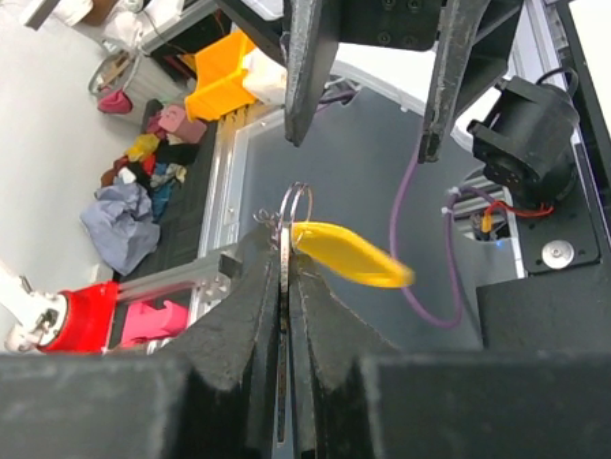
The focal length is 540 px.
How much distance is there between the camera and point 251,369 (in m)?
0.072

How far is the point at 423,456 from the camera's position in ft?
0.101

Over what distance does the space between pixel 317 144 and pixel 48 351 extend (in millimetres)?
552

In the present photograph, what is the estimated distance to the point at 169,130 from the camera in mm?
2545

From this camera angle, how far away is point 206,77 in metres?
1.021

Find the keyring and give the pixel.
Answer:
[295, 201]

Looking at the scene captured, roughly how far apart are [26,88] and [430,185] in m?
2.288

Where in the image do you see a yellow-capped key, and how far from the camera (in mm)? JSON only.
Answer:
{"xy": [355, 256], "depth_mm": 148}

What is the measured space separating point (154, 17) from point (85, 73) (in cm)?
155.5

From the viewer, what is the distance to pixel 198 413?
4.2cm

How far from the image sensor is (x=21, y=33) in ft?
7.953

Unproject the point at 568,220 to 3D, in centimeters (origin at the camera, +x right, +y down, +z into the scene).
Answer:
(26.4, -0.9, 54.3)

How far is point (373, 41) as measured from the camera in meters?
0.213

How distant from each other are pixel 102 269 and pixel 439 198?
2.091 m

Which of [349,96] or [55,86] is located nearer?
[349,96]

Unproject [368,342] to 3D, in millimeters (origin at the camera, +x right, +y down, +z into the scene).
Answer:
(10, 18, 86)

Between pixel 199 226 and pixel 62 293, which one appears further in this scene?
pixel 199 226

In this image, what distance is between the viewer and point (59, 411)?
0.103 feet

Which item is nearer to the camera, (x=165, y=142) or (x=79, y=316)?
(x=79, y=316)
